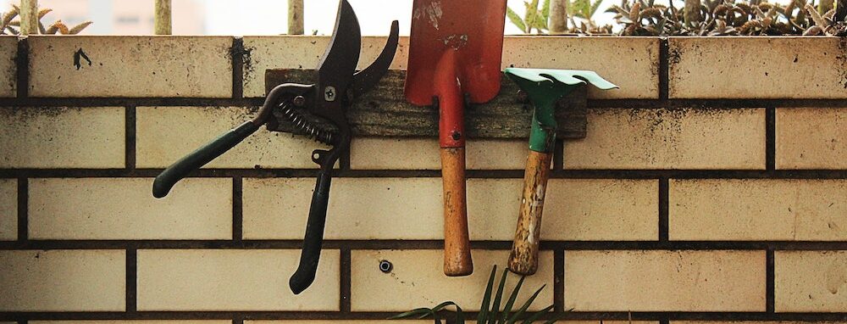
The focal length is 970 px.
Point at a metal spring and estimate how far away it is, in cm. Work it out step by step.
Location: (306, 125)
Endpoints: (279, 106), (331, 143)
Size in the image = √((331 - 279)² + (143 - 106)²) = 64 px
Real size ≈ 4.6 cm
Depth = focal length × real size / size in the image = 970 × 4.6 / 64 = 69.7 cm
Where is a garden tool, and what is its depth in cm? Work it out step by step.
Location: (541, 153)
Endpoints: (519, 273), (555, 69)
Size in the image = √((555 - 519)² + (273 - 69)²) = 207 px
Real size ≈ 14.9 cm
Depth = focal length × real size / size in the image = 970 × 14.9 / 207 = 69.8 cm
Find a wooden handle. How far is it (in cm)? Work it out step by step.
Location: (455, 214)
Endpoints: (451, 148), (458, 275)
Size in the image = √((458 - 451)² + (275 - 148)²) = 127 px
Real size ≈ 9.1 cm
Depth = focal length × real size / size in the image = 970 × 9.1 / 127 = 69.5 cm
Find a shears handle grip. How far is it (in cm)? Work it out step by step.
Location: (201, 158)
Endpoints: (153, 188), (254, 123)
Size in the image = √((254 - 153)² + (188 - 123)²) = 120 px
Real size ≈ 8.2 cm
Depth = focal length × real size / size in the image = 970 × 8.2 / 120 = 66.3 cm
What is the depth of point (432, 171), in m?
0.74
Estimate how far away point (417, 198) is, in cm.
74.0
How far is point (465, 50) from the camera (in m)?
0.72
